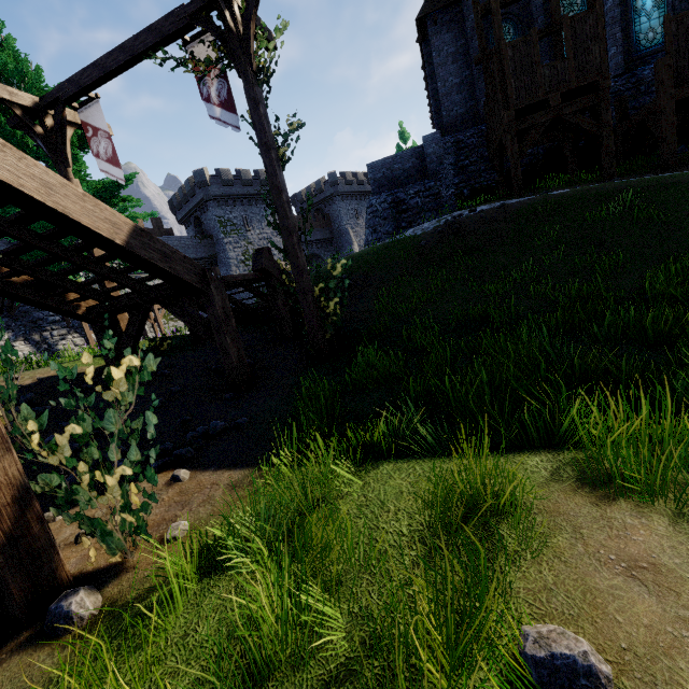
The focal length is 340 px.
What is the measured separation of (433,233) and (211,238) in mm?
35916

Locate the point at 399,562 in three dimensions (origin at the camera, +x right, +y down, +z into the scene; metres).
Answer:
(0.35, 1.39, 2.19)

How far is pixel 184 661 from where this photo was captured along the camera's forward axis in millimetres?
1896

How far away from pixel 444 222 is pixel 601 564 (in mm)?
11917

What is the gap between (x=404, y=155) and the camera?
64.3ft

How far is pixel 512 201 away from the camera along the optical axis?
11.5 meters

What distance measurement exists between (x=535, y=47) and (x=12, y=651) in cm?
1789

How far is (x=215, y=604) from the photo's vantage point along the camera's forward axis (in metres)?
2.22

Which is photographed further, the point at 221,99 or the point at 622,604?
the point at 221,99

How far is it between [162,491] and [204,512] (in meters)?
0.93

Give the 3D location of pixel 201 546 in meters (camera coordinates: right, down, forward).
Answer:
(-1.09, 1.54, 2.62)

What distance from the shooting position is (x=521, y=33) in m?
17.4

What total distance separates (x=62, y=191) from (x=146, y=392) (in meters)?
4.35

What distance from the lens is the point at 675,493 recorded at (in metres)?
2.19

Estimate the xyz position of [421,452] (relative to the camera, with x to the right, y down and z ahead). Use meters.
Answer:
(0.75, 1.06, 3.38)

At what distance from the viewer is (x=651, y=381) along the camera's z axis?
11.9 ft

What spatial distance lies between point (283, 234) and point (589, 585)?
7.32 metres

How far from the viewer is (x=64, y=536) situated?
3367 mm

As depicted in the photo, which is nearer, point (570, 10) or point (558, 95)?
point (558, 95)

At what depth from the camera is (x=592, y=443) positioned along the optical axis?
113 inches

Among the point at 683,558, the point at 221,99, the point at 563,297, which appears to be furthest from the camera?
the point at 221,99

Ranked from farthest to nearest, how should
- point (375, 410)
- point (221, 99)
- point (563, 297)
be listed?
point (221, 99), point (563, 297), point (375, 410)
